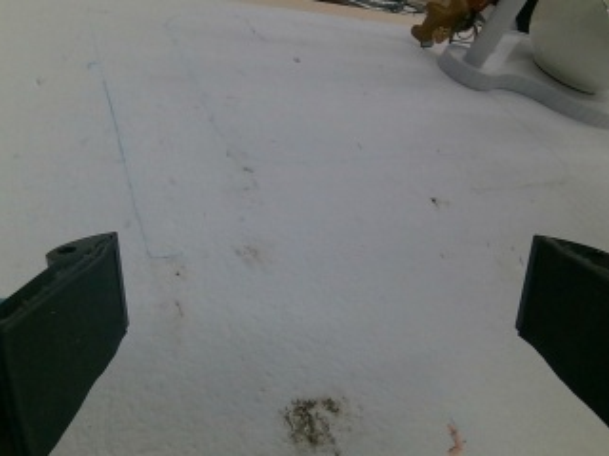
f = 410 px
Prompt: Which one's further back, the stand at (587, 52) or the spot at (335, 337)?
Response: the stand at (587, 52)

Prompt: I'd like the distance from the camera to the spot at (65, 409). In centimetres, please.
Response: 6.6 cm

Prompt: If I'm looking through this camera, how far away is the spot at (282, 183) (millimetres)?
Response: 224 mm

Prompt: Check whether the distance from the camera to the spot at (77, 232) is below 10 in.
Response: yes

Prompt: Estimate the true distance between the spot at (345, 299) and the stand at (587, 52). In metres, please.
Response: 0.384 m

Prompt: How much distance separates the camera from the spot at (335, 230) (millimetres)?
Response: 214 mm

